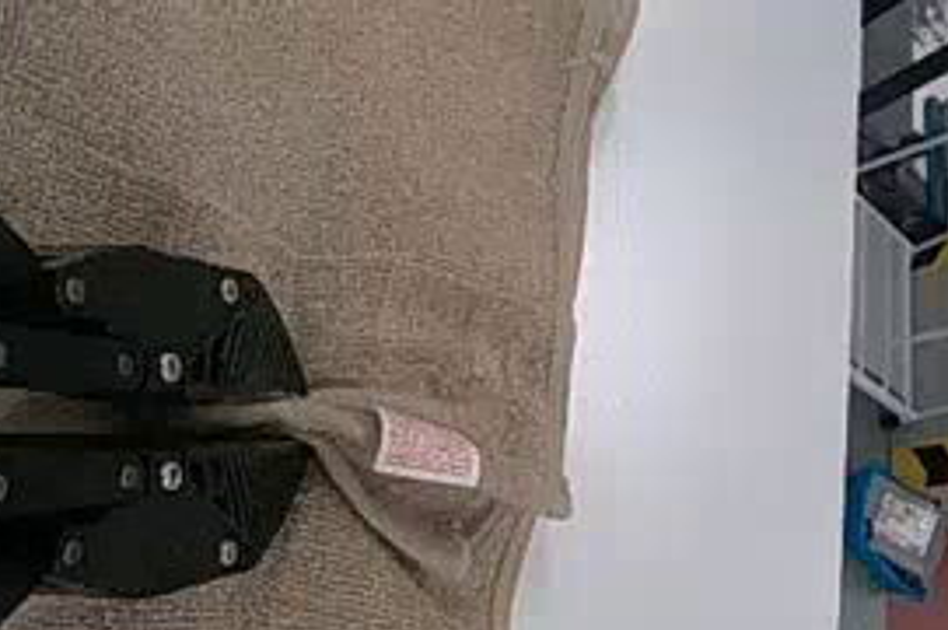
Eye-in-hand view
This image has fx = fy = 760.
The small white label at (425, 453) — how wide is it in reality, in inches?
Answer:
Somewhere near 0.6 in.
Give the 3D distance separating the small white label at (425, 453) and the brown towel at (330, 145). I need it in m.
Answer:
I get 0.092 m.
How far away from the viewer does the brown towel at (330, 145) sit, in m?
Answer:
Somewhere near 0.211 m.
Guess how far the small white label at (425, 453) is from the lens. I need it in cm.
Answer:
Estimated at 19.2 cm.
